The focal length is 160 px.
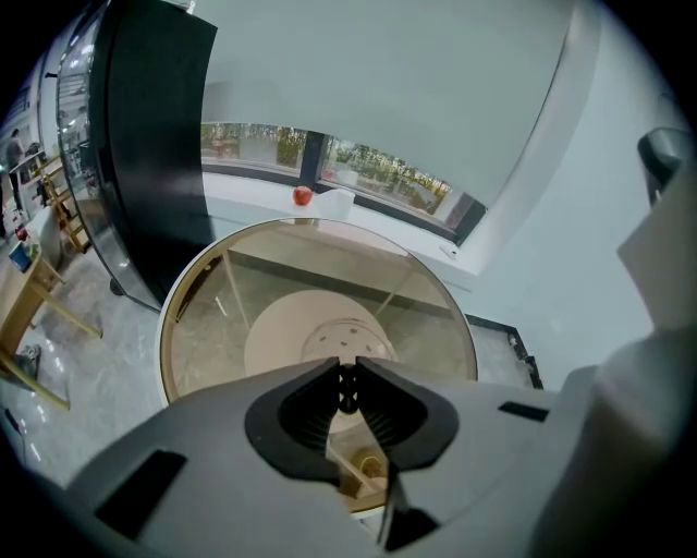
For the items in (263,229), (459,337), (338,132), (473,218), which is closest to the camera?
(459,337)

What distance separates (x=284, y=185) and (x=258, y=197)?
205 mm

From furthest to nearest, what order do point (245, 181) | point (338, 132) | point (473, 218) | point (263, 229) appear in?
point (473, 218)
point (245, 181)
point (338, 132)
point (263, 229)

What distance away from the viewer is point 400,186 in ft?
2.756

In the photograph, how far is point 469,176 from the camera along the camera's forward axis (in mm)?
566

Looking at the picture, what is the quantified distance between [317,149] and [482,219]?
90.4 centimetres

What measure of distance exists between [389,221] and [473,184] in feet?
1.462

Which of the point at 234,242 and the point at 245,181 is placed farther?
the point at 245,181

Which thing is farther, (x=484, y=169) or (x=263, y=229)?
(x=484, y=169)

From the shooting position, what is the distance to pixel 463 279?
734 mm

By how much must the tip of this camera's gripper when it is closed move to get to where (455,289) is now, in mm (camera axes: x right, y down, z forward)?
(573, 5, 681)

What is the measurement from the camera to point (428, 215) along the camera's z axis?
2.971 feet

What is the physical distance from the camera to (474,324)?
40.38 inches

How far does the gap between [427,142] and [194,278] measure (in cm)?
86.2

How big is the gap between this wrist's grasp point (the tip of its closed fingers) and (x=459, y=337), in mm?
345

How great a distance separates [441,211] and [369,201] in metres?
0.482

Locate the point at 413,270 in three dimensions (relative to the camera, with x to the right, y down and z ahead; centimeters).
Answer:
(20.2, -2.4, 48.5)

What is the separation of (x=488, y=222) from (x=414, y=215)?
1.318 feet

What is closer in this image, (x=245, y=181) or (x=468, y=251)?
(x=245, y=181)

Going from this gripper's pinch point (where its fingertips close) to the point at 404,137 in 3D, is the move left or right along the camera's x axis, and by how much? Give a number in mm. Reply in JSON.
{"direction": "right", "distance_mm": 216}

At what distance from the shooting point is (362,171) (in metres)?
0.802

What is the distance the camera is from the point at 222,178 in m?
0.663

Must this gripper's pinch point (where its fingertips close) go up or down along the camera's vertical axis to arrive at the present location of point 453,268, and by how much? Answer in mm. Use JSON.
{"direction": "up", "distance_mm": 100}

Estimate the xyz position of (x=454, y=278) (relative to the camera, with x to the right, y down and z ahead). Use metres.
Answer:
(0.531, -0.001, 0.734)

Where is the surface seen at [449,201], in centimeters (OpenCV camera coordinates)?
(61.7, -47.2, 85.4)

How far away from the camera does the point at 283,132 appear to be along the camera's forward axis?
0.669 metres

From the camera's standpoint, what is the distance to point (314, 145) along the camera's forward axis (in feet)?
1.940
